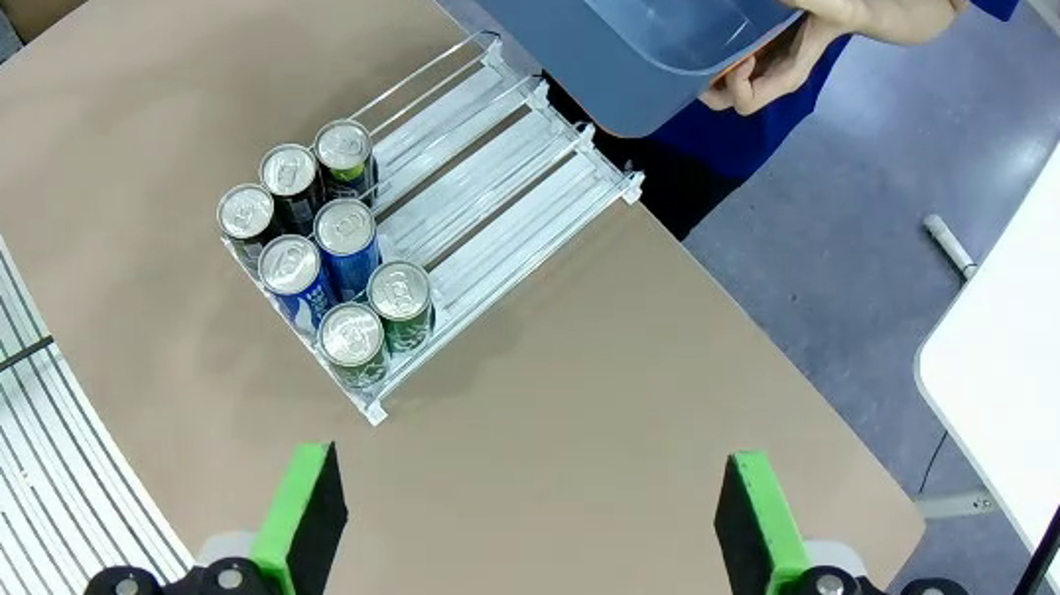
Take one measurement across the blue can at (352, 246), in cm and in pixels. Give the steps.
Real size ≈ 4.4 cm
Opposite edges: (324, 256), (375, 239)
Apparent size = √((375 - 324)² + (256 - 239)²) = 54 px
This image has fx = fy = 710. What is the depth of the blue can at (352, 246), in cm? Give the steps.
Distance = focal length · real size / apparent size = 710 · 4.4 / 54 = 57.9 cm
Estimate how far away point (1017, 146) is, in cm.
209.8
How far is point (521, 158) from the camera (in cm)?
76.8
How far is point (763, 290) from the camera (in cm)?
177.4
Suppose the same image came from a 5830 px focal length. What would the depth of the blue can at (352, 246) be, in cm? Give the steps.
Distance = focal length · real size / apparent size = 5830 · 4.4 / 54 = 475.0 cm
